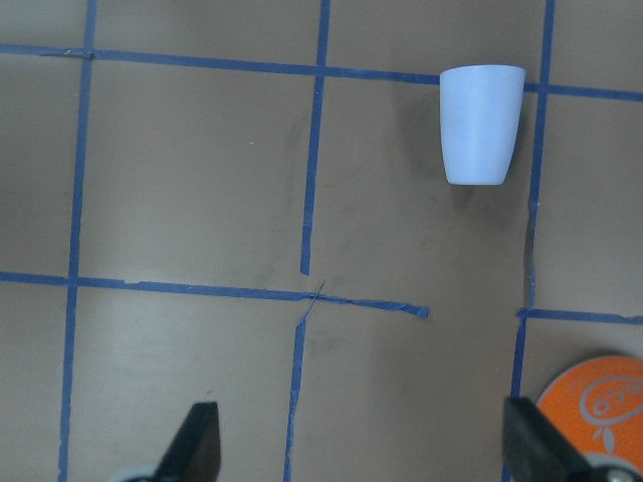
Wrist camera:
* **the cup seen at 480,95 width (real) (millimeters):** 70
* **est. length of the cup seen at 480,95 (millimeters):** 107
